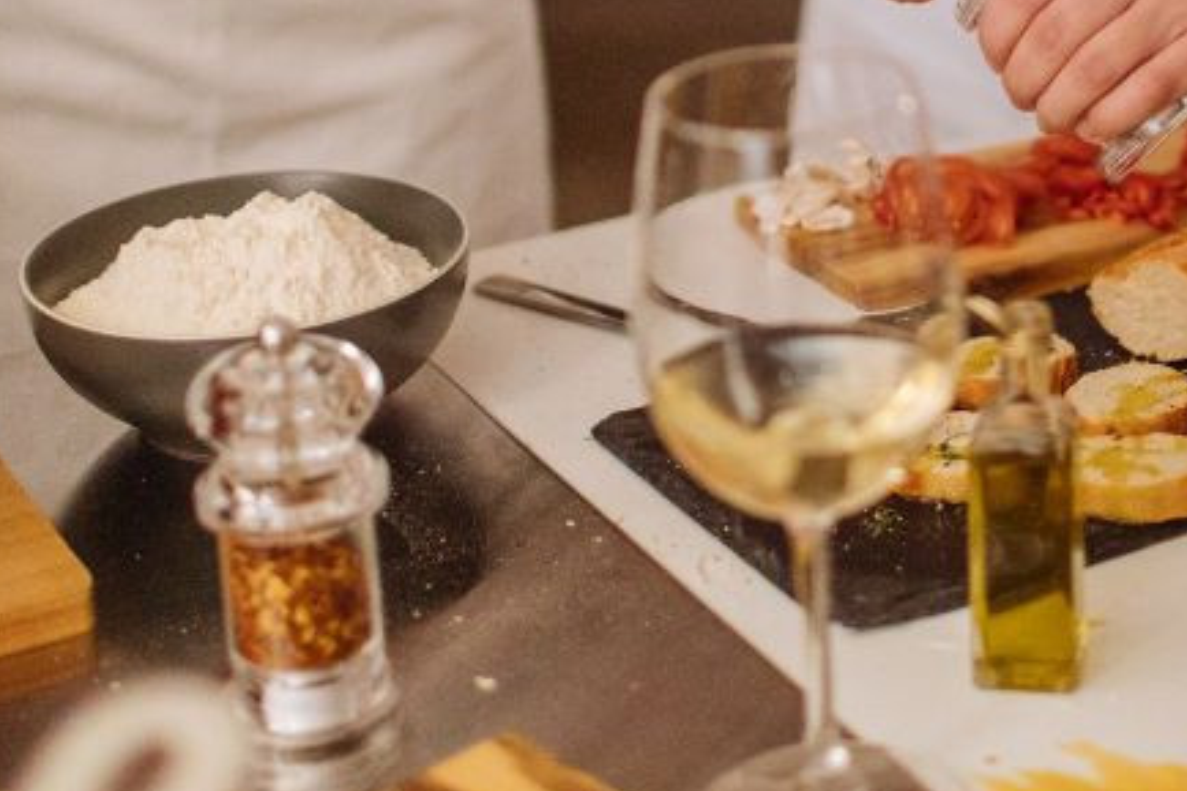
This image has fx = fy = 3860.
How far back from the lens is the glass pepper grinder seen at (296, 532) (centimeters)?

It's 107.7 centimeters away.

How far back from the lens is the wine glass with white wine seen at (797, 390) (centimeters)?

It's 101.6 centimeters away.

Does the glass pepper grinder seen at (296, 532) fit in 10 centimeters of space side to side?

Yep.

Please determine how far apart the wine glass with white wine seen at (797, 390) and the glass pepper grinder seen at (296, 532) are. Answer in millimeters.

161 millimeters or so.

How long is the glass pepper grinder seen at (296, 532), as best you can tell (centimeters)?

Best guess, 12.0 centimeters.

